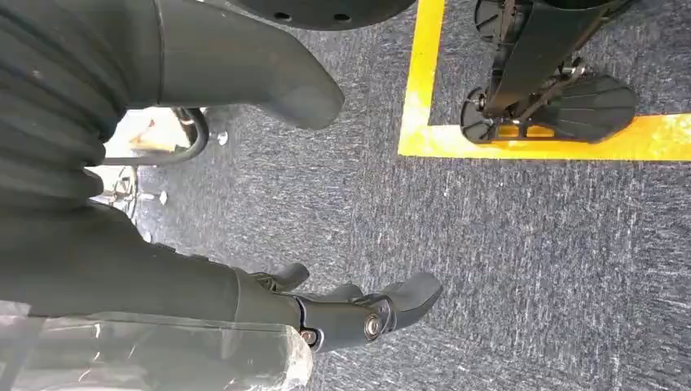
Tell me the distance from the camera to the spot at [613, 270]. 50.0cm.
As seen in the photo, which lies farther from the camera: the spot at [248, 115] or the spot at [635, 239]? The spot at [248, 115].
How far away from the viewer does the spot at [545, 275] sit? 55.6cm.
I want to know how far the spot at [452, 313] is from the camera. 65.1cm.
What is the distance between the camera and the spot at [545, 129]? 55.9cm.
